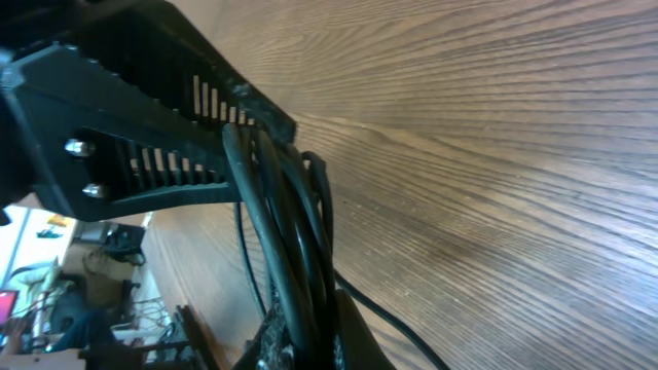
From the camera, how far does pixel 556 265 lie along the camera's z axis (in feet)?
0.67

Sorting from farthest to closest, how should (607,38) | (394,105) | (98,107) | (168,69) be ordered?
(394,105)
(607,38)
(168,69)
(98,107)

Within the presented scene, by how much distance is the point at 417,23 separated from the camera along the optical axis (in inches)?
13.37

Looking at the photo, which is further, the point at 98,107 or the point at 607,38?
the point at 607,38

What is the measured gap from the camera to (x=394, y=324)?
0.28m

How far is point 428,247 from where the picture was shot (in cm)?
27.1

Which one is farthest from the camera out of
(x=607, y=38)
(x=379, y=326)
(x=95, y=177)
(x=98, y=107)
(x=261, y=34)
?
(x=261, y=34)

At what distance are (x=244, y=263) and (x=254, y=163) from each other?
415mm

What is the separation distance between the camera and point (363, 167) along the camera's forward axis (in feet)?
1.14

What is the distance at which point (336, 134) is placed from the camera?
15.48 inches

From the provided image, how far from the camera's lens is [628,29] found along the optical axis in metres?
0.21

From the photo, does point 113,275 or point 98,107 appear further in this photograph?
point 113,275

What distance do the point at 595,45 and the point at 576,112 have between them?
0.05m

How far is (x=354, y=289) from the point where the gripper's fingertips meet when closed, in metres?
0.23

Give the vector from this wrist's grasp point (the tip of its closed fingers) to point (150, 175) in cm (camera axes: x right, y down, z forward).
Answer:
(-6.8, -3.8, 3.4)

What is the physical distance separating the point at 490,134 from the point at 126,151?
0.791 feet

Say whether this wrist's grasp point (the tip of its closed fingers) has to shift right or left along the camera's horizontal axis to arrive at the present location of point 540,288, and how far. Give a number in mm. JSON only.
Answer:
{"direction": "right", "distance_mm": 134}

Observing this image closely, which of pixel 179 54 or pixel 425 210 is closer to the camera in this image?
pixel 179 54

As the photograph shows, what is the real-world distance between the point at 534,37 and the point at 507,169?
0.10 m

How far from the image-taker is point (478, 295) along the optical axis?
23.3cm

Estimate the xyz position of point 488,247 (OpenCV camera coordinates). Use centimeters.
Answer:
(11.5, 4.5, 23.5)

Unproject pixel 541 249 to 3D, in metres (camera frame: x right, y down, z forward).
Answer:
(0.138, 0.042, 0.212)

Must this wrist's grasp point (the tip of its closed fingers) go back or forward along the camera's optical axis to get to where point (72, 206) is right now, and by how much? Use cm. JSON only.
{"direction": "forward", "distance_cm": 2.7}

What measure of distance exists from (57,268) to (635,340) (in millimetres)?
4168

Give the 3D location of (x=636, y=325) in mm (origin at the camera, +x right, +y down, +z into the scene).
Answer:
(161, 74, 172)

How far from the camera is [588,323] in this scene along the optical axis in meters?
0.19

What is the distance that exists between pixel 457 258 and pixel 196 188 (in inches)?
7.89
